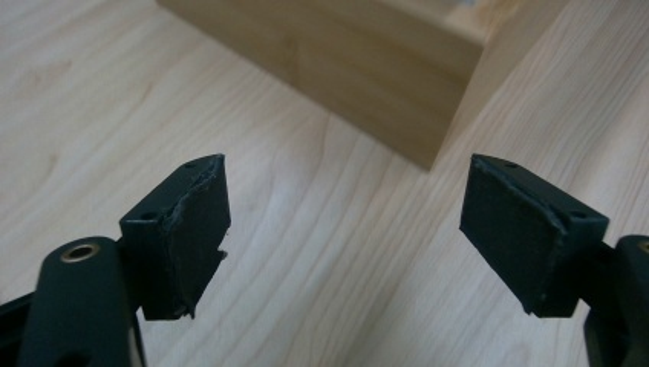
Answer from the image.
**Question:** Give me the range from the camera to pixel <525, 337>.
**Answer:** Around 12.4 cm

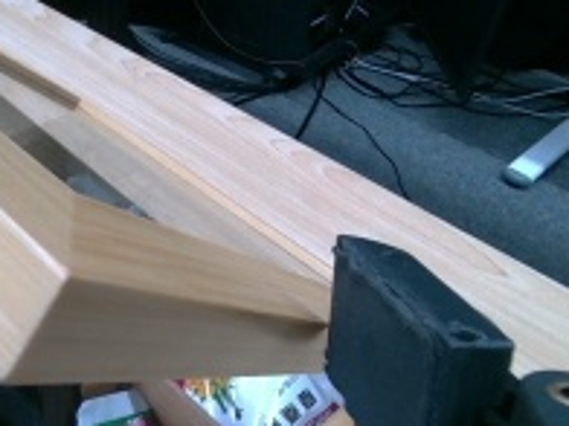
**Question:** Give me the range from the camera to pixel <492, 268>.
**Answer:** Around 42.7 cm

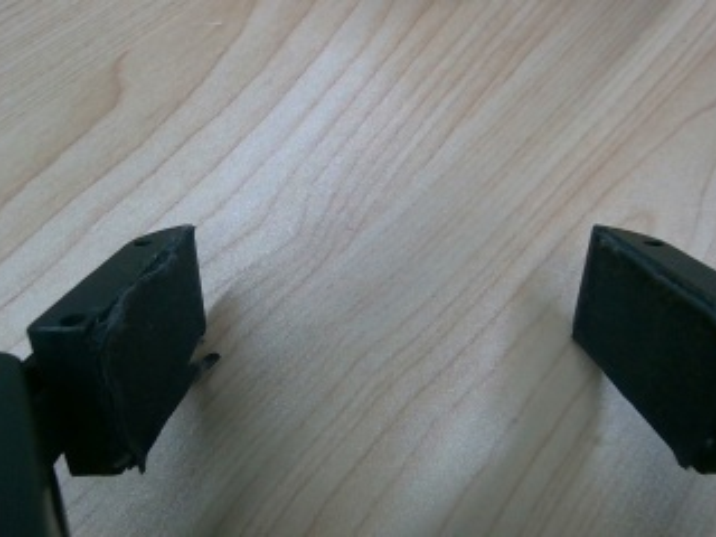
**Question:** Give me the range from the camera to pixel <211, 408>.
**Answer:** Around 9.4 cm

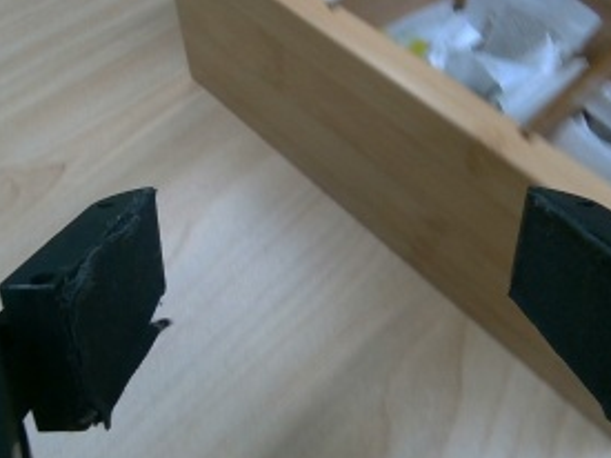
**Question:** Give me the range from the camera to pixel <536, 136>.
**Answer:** Around 12.1 cm

